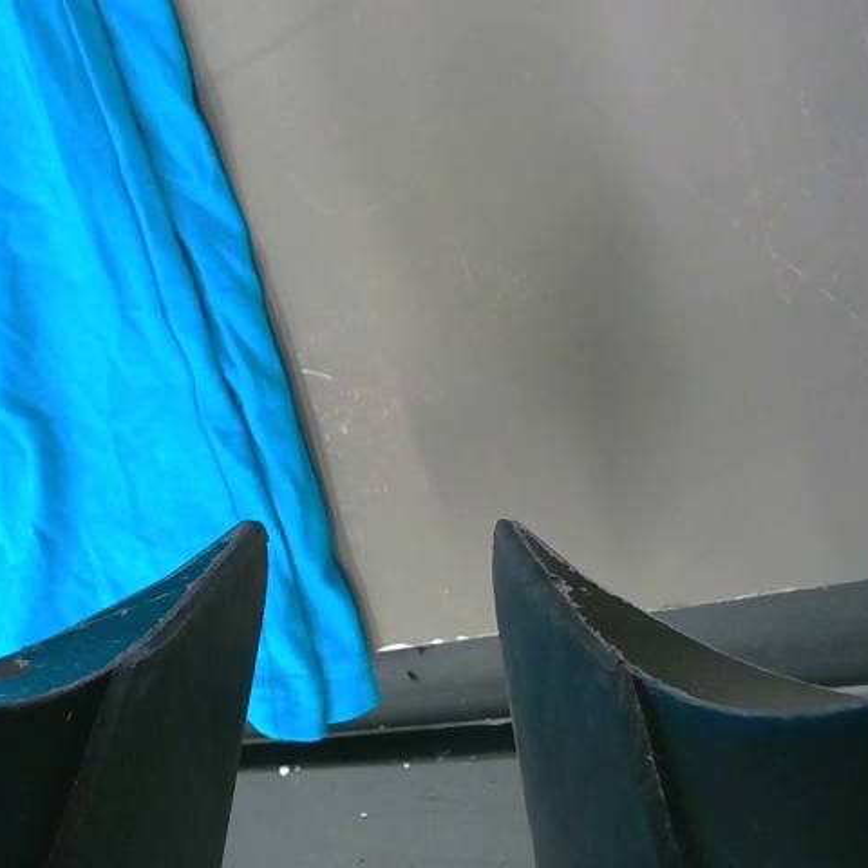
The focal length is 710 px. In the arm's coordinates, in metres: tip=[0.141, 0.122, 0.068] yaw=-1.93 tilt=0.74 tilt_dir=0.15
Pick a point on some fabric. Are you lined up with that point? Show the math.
Fabric: at (31, 158)
Spot straight below the gripper: (466, 466)
Gap right in the image ≈ -0.142 m
Gap up in the image ≈ 0.088 m
Image right, in the arm's axes = (cos(yaw), sin(yaw)) = (cos(-1.93), sin(-1.93)) = (-0.352, -0.936)
Image up, in the arm's axes = (-sin(yaw), cos(yaw)) = (0.936, -0.352)
Move = gap right × image right + gap up × image up = -0.142 × (-0.352, -0.936) + 0.088 × (0.936, -0.352) = (0.132, 0.102) m
Target = tip + move = (0.141, 0.122) + (0.132, 0.102) = (0.273, 0.224) m
Distance to move = √(0.132² + 0.102²) = 0.167 m
Lined up (within 0.02 m)? 0.167 ≥ 0.02, so no
